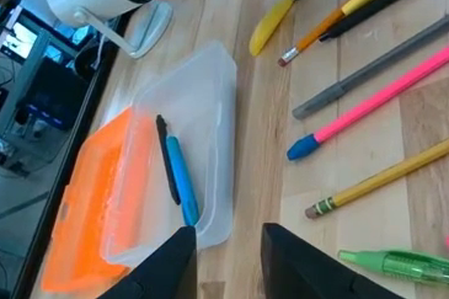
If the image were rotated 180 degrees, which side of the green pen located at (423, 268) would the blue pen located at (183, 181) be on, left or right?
right
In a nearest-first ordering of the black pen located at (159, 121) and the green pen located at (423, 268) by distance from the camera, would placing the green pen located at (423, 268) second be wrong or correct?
wrong
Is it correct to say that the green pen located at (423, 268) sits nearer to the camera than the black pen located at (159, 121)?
yes
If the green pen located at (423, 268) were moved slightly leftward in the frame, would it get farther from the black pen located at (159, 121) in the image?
no
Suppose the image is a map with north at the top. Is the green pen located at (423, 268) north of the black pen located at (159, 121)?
no
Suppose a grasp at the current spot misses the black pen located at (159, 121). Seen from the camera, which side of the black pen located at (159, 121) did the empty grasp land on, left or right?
right
